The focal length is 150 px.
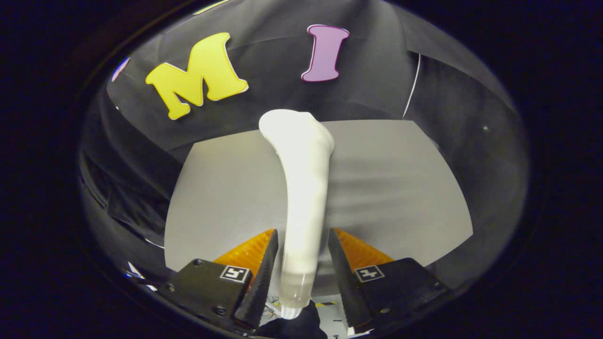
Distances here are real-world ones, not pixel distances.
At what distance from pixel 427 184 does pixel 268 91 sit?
0.574 meters

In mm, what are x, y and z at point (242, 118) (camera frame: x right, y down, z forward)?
(-248, -241, 527)

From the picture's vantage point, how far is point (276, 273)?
0.421 ft

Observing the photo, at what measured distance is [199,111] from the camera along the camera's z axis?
16.16 inches

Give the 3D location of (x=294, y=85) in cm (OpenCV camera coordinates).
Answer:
(-4.5, -38.0, 49.2)

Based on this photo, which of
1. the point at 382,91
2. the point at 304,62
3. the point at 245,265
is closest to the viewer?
the point at 245,265

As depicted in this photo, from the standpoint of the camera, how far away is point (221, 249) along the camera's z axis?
0.147m

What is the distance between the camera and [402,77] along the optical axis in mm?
394

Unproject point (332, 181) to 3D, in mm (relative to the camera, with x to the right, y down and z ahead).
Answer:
(35, 16, 200)

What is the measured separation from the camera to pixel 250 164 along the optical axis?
0.744 ft

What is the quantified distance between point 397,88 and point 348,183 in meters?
0.590

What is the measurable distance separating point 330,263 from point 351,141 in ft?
0.697

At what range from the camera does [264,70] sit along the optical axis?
38.9 centimetres

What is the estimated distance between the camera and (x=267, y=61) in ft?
1.191

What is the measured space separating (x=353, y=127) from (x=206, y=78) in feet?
1.556

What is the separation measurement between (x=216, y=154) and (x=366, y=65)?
0.616 metres

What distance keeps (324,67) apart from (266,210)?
58.6cm

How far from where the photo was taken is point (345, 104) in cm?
61.3

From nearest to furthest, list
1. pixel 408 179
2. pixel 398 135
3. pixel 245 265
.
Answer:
pixel 245 265 < pixel 408 179 < pixel 398 135

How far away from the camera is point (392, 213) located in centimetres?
16.5

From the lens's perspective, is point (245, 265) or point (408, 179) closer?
point (245, 265)

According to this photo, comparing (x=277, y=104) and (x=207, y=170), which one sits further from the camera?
(x=277, y=104)
